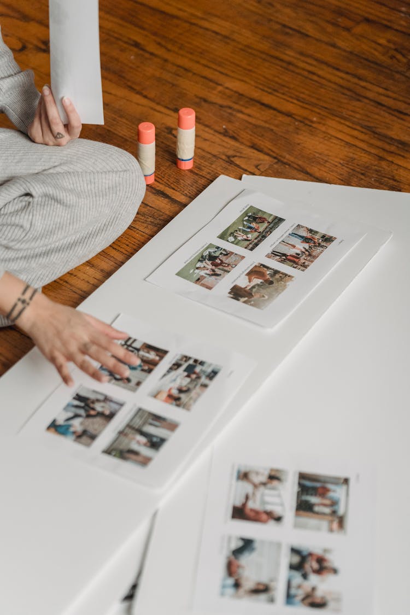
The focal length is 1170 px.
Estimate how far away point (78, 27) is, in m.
1.56
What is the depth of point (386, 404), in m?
1.45
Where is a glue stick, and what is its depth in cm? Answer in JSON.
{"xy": [147, 151], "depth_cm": 173.5}
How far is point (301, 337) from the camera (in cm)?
151.6
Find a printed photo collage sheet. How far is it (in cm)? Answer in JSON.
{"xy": [142, 405], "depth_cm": 142.0}
